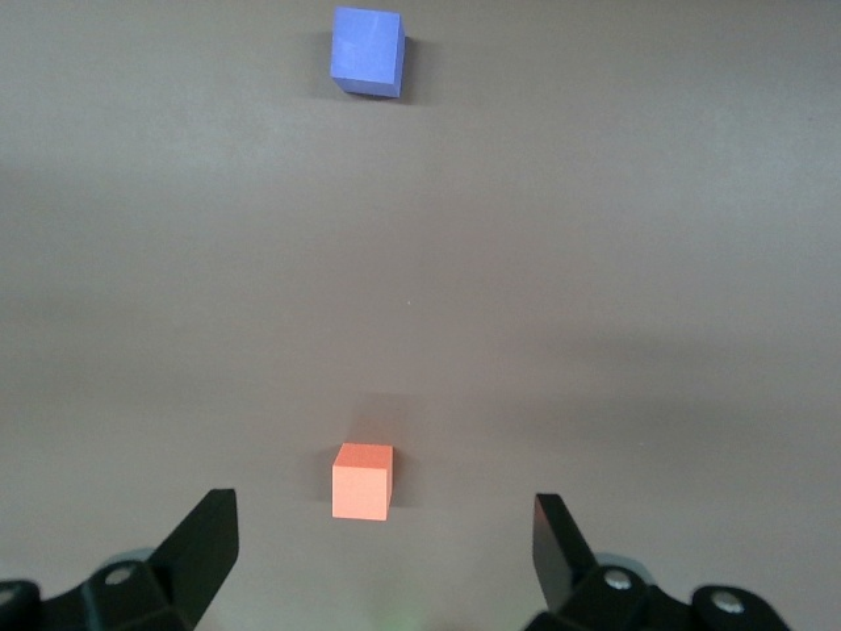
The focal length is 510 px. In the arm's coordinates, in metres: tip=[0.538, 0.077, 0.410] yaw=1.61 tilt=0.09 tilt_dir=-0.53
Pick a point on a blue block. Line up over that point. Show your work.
Blue block: pixel (369, 38)
Spot straight below the gripper: (427, 301)
Gap right in the image: about -0.049 m
Gap up in the image: about 0.254 m
Image right, in the arm's axes = (cos(yaw), sin(yaw)) = (cos(1.61), sin(1.61)) = (-0.039, 0.999)
Image up, in the arm's axes = (-sin(yaw), cos(yaw)) = (-0.999, -0.039)
Move = gap right * image right + gap up * image up = -0.049 * (-0.039, 0.999) + 0.254 * (-0.999, -0.039) = (-0.252, -0.059) m
Goal = tip + move = (0.538, 0.077) + (-0.252, -0.059) = (0.286, 0.018) m
Length of the move = sqrt((-0.252)^2 + (-0.059)^2) = 0.259 m
Lined up before the move (within 0.02 m)? 0.259 >= 0.02, so no
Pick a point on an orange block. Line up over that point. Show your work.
Orange block: pixel (363, 467)
Spot straight below the gripper: (427, 301)
Gap right in the image: about -0.071 m
Gap up in the image: about -0.176 m
Image right, in the arm's axes = (cos(yaw), sin(yaw)) = (cos(1.61), sin(1.61)) = (-0.039, 0.999)
Image up, in the arm's axes = (-sin(yaw), cos(yaw)) = (-0.999, -0.039)
Move = gap right * image right + gap up * image up = -0.071 * (-0.039, 0.999) + (-0.176) * (-0.999, -0.039) = (0.179, -0.064) m
Goal = tip + move = (0.538, 0.077) + (0.179, -0.064) = (0.717, 0.013) m
Length of the move = sqrt(0.179^2 + (-0.064)^2) = 0.190 m
Lined up before the move (within 0.02 m)? 0.190 >= 0.02, so no
